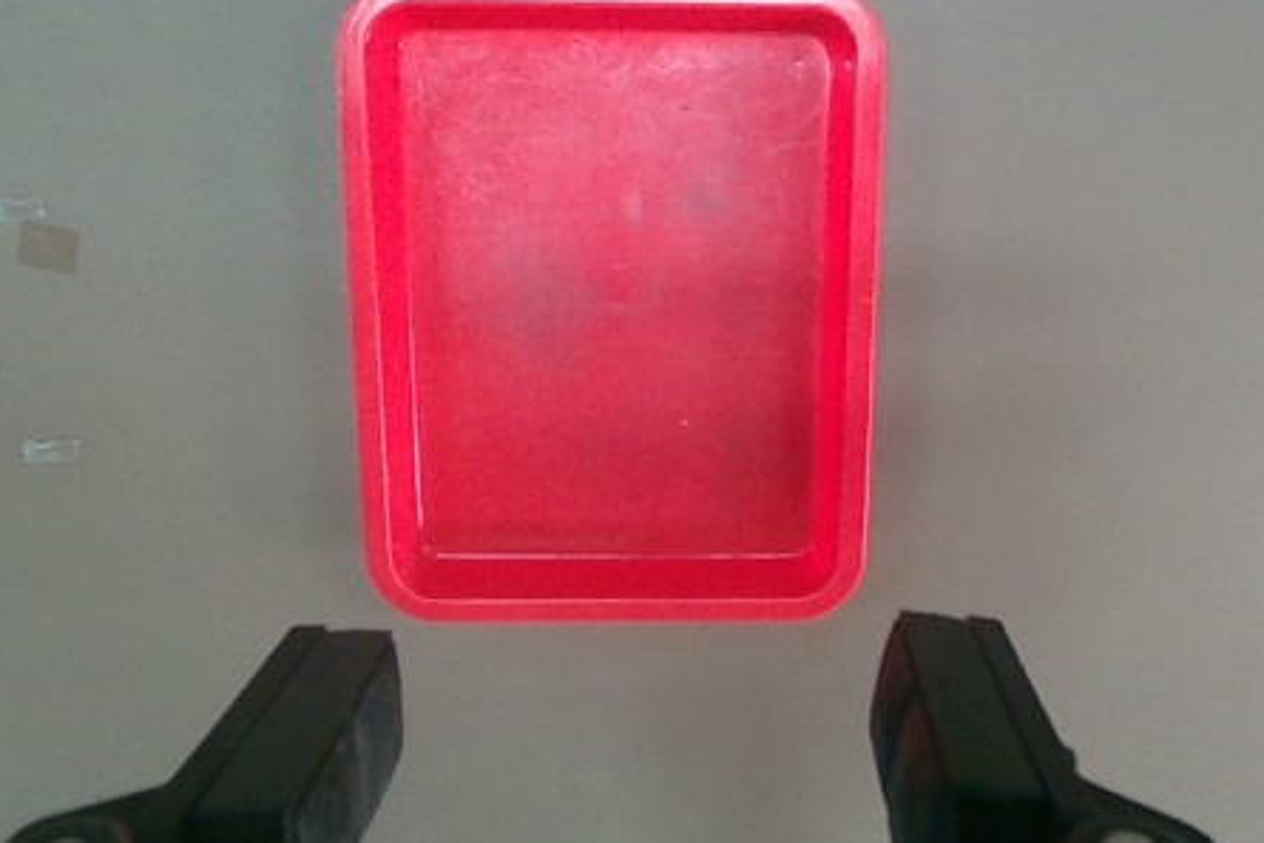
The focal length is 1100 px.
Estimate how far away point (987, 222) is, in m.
0.58
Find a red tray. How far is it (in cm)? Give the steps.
Pixel: (612, 180)
Endpoints: (353, 298), (873, 298)
Size in pixels = 873 - 353 = 520 px
Real size ≈ 26.2 cm
Depth = focal length × real size / size in pixels = 1100 × 26.2 / 520 = 55.4 cm
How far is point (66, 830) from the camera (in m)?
0.15
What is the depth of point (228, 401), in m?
0.59
